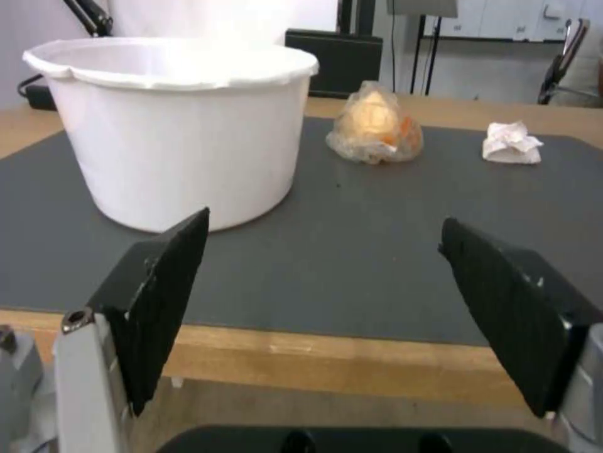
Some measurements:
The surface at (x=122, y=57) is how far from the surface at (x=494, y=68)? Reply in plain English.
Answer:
Taking depth into account, the surface at (x=494, y=68) and the surface at (x=122, y=57) are 325.6 cm apart.
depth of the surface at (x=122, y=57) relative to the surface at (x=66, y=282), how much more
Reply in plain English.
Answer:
The camera's distance to the surface at (x=122, y=57) is greater than its distance to the surface at (x=66, y=282) by 11.2 cm.
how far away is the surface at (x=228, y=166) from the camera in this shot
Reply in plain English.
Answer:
The z-distance from the camera to the surface at (x=228, y=166) is 20.5 cm.
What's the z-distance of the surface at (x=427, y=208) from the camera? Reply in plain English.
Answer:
The z-distance from the camera to the surface at (x=427, y=208) is 29.2 cm.
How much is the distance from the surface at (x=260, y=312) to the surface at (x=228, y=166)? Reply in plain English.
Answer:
Straight-line distance, the surface at (x=260, y=312) to the surface at (x=228, y=166): 7.6 cm.
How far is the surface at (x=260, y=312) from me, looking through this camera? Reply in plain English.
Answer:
From where the picture was taken, the surface at (x=260, y=312) is about 18.5 cm away.
